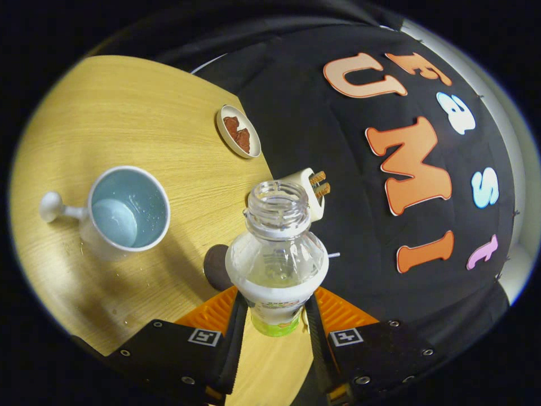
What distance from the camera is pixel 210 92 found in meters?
0.50

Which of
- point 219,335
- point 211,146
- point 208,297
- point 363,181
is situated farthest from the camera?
point 363,181

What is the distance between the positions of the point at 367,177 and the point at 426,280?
2.089ft

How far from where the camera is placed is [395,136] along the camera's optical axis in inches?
19.24

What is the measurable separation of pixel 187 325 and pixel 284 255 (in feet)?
0.24

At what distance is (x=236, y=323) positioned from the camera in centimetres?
8.5

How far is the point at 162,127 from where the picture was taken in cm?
29.0

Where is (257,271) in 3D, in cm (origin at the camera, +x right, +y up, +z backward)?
(-0.7, -4.0, -8.9)

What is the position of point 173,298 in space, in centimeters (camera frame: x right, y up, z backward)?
(-13.9, -15.1, -20.2)

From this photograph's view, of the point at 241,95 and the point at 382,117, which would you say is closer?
the point at 382,117

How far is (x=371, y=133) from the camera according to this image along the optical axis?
0.52 meters

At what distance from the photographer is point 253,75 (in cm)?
63.7

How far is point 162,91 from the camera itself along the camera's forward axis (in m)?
0.30

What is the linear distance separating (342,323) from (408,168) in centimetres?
64.1

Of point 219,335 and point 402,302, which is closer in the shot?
point 219,335

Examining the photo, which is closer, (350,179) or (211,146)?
(211,146)

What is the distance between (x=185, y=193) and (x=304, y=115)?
1.737 ft

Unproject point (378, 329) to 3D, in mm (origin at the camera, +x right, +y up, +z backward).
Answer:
(53, -71, -57)

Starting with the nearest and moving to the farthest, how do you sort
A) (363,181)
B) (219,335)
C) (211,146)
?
1. (219,335)
2. (211,146)
3. (363,181)

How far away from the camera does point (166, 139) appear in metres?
0.30

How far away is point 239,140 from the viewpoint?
516mm

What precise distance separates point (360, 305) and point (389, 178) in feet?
2.21

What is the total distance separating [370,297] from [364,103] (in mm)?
926
